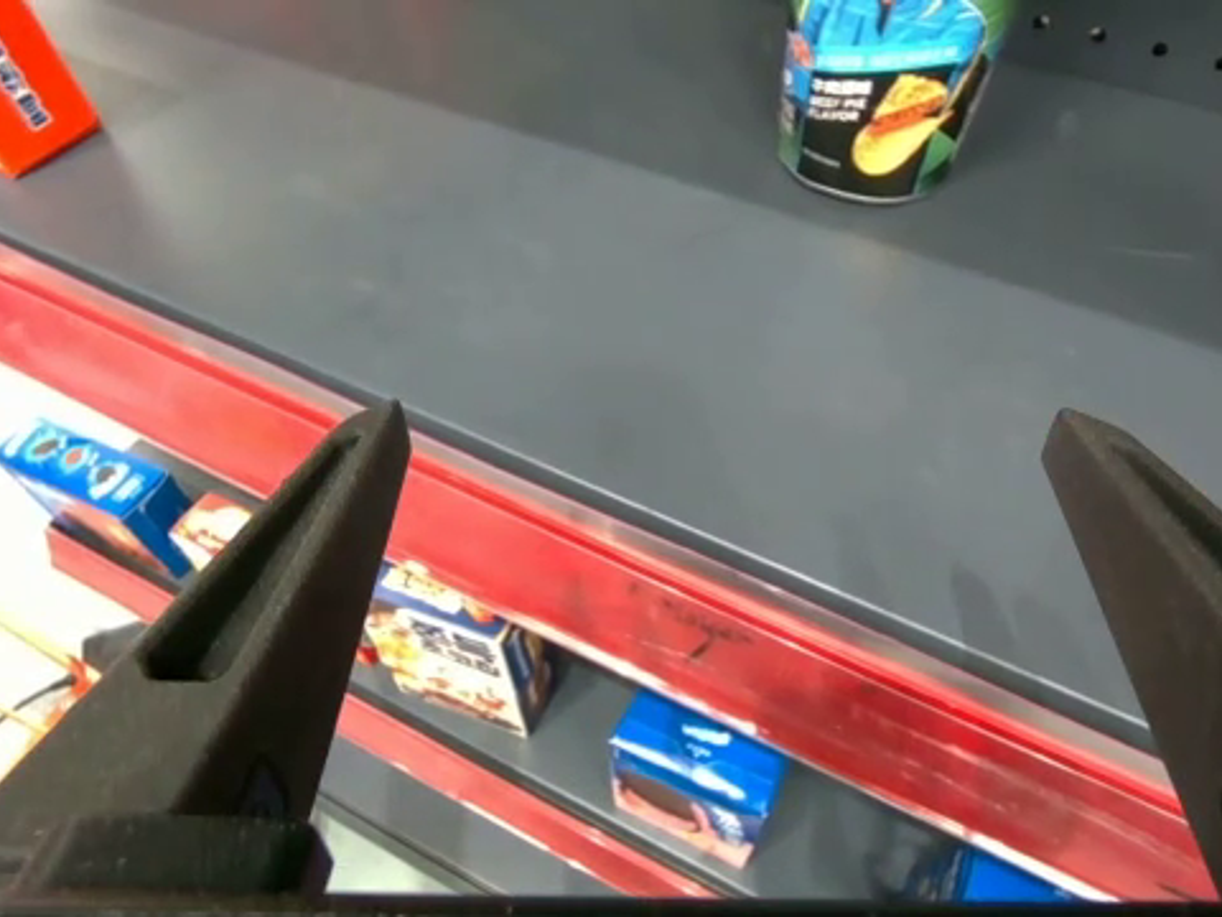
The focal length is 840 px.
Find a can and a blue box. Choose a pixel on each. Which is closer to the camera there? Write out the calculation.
Can: at (889, 59), depth ≈ 28.2 cm
Blue box: at (696, 775), depth ≈ 43.0 cm
Comparison: 28.2 < 43.0
Answer: can
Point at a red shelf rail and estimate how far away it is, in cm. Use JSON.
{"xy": [963, 752], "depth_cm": 23.2}
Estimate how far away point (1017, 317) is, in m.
0.30
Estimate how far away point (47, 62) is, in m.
0.31
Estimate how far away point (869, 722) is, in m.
0.24
